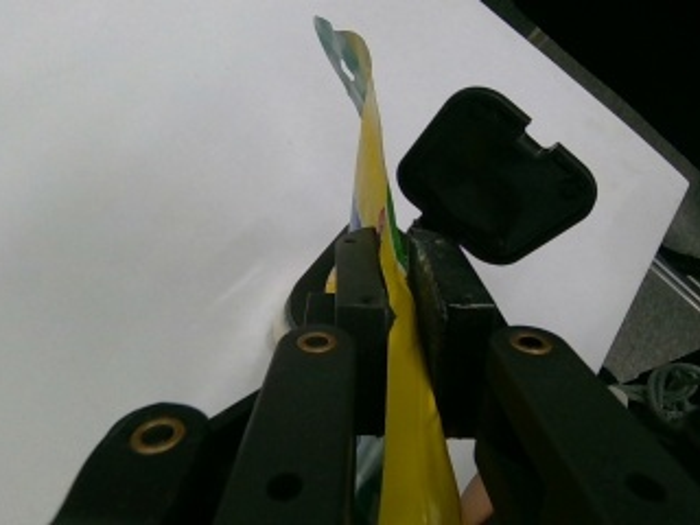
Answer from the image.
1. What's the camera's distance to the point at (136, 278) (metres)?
Close to 0.276 metres.
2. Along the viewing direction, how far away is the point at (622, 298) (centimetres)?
The depth is 37.4 centimetres.
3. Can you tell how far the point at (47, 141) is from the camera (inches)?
Somewhere near 11.3 inches.
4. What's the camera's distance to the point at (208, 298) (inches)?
That's 11.2 inches.
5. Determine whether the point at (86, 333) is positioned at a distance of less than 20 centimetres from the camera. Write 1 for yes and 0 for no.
0
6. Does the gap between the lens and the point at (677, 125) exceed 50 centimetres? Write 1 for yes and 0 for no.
1
